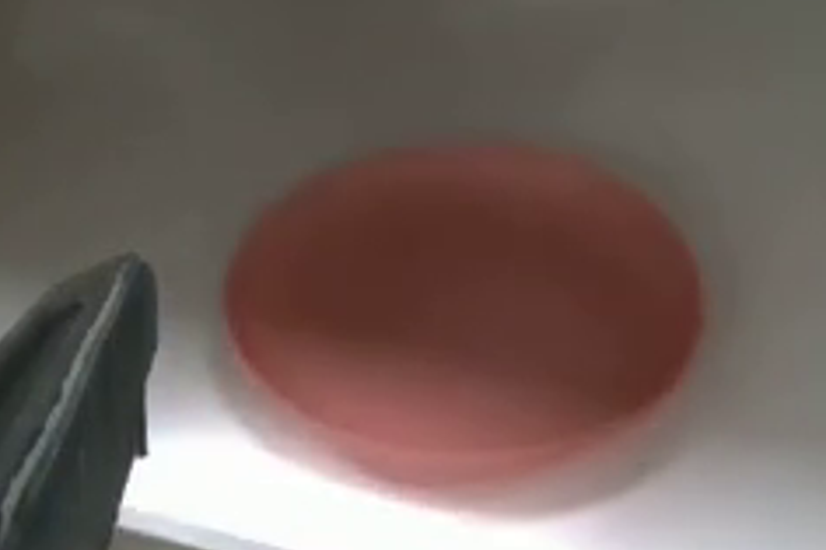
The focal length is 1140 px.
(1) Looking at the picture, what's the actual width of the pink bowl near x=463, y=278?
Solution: Just about 17.3 cm.
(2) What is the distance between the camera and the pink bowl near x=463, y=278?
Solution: The pink bowl near x=463, y=278 sits about 43.3 cm away.
